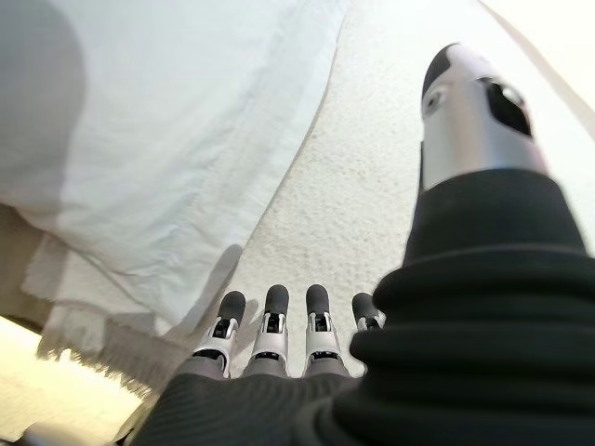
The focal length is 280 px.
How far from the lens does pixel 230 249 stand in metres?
0.21

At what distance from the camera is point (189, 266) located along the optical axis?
0.20 metres

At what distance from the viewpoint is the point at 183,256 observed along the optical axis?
0.20 metres

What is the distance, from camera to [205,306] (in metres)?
0.20

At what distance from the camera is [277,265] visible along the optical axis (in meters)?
0.21
